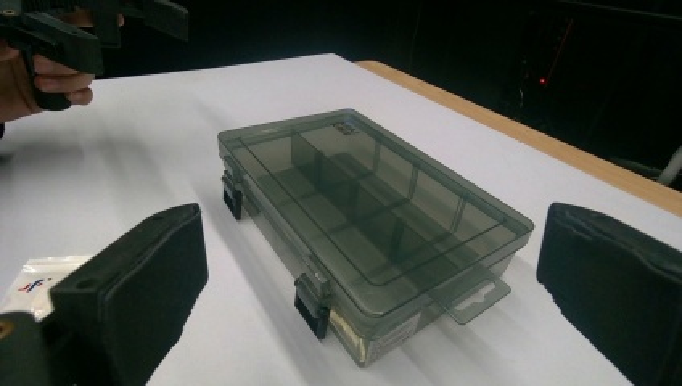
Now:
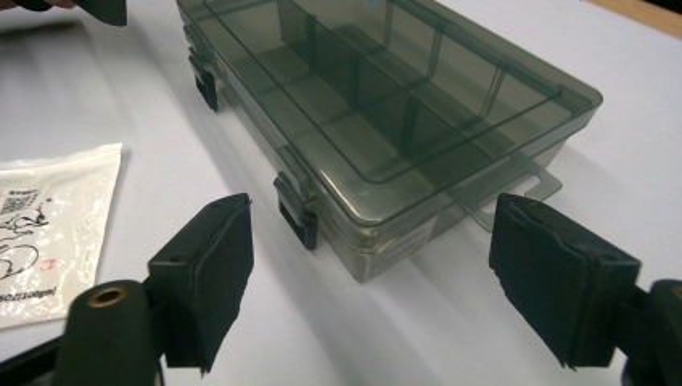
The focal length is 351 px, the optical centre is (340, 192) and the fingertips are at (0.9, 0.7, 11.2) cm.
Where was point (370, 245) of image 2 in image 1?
[372, 333]
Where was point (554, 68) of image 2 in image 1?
[500, 201]
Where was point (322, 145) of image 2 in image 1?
[331, 250]
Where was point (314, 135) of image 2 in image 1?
[324, 242]
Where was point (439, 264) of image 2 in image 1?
[424, 353]
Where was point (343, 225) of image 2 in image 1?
[352, 317]
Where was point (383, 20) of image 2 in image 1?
[372, 152]
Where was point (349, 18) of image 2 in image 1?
[345, 149]
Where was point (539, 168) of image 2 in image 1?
[494, 276]
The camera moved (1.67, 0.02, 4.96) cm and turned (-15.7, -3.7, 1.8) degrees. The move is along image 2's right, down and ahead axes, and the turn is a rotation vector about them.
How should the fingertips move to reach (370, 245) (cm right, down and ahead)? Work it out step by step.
Match in image 1: (372, 333)
Lens distortion: small
Without the rotation = (372, 333) rotated by (15.7, 3.7, -1.8) degrees = (395, 229)
Disparity in x = 395 - 370 = 25 px
Pixels from centre = 395 - 340 = 55 px
Depth = (focal length · move right - pixels from centre · move ahead) / disparity = (351 · 1.67 - 55 · 4.96) / 25 = (586.17 - 272.8) / 25 = 313.37 / 25 = 12.5 cm
Right of the camera = (x - centre x) · depth / focal length = (370 - 340) · 12.5 / 351 = 1.1 cm
Down from the camera = (y - centre y) · depth / focal length = (245 - 192) · 12.5 / 351 = 1.9 cm
Offset = (right, down, depth) - fingertips = (1.1, 1.9, 12.5) - (0.9, 0.7, 11.2) = (0.2, 1.2, 1.3) cm
Would the fingertips close on that exact spot? maybe
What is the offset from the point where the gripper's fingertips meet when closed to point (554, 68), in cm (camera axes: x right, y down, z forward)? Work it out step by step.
Match in image 1: (500, 201)
Lens distortion: small
Without the rotation = (500, 201) rotated by (15.7, 3.7, -1.8) degrees = (533, 96)
Disparity in y = 96 - 68 = 28 px
Pixels from centre = 96 - 192 = -96 px
Depth = (focal length · move down - pixels from centre · move ahead) / disparity = (351 · 0.02 - (-96) · 4.96) / 28 = (7.02 - (-476.16)) / 28 = 483.18 / 28 = 17.3 cm
Right of the camera ≈ 10.7 cm
Down from the camera ≈ -6.2 cm
Offset = (right, down, depth) - fingertips = (10.7, -6.2, 17.3) - (0.9, 0.7, 11.2) = (9.8, -6.9, 6.1) cm
Would the fingertips close on that exact spot? no
